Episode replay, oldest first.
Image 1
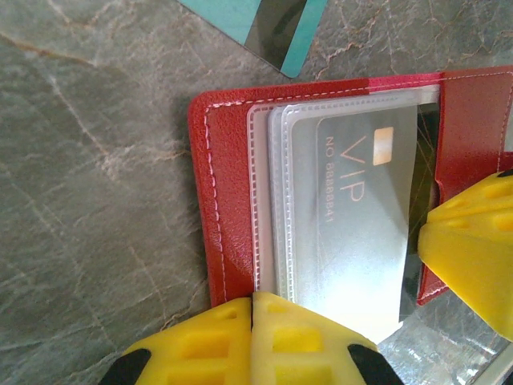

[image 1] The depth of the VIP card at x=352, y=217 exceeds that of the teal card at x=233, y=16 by 2.5 cm.
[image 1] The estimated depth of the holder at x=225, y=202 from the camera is 7.9 cm.
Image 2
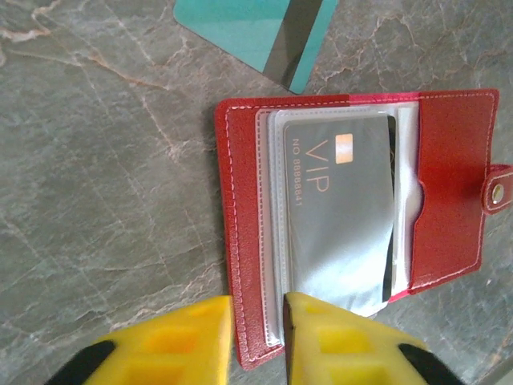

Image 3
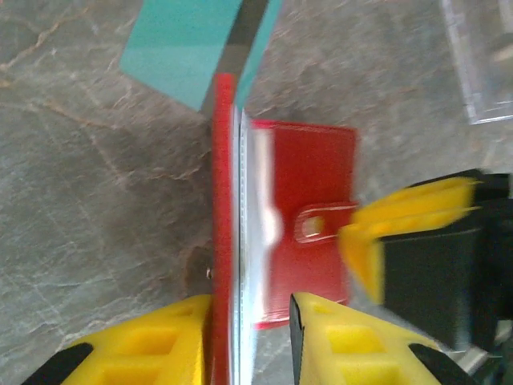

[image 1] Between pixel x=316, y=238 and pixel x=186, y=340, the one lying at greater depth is pixel x=316, y=238.
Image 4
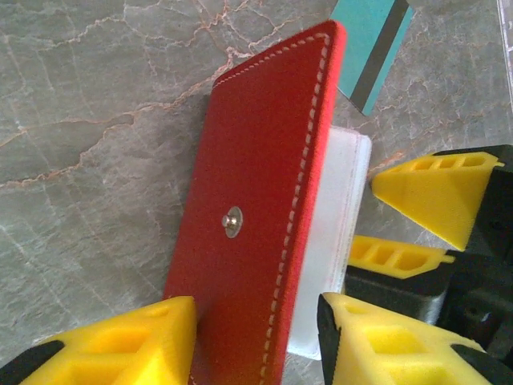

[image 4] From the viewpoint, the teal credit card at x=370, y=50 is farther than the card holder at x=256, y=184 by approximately 10.0 cm.
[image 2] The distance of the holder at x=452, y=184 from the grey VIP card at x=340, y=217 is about 8.2 cm.
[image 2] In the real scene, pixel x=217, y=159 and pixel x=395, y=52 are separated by 9.6 cm, point to point.
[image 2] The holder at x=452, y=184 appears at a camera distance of 16.4 cm.
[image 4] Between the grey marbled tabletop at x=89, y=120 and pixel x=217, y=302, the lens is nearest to pixel x=217, y=302.
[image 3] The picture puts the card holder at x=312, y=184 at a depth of 16.3 cm.
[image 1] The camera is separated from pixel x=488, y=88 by 13.2 cm.
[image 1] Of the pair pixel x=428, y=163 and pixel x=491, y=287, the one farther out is pixel x=428, y=163.
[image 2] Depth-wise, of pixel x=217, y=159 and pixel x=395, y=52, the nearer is pixel x=217, y=159.
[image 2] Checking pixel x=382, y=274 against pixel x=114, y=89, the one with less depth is pixel x=114, y=89.
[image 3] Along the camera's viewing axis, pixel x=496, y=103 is 27.1 cm out.
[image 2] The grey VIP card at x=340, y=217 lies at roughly 12.5 cm from the camera.
